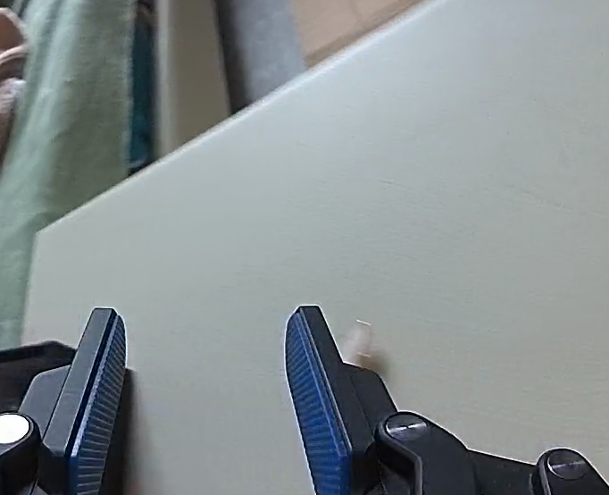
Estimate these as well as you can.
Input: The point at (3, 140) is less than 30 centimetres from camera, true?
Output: no
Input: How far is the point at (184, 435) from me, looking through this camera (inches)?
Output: about 10.4 inches
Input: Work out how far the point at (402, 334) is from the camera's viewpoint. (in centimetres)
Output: about 22.9 centimetres
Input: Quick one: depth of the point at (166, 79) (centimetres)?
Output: about 75.4 centimetres
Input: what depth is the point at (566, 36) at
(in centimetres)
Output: about 23.0 centimetres
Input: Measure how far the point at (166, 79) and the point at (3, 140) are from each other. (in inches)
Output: about 11.5 inches
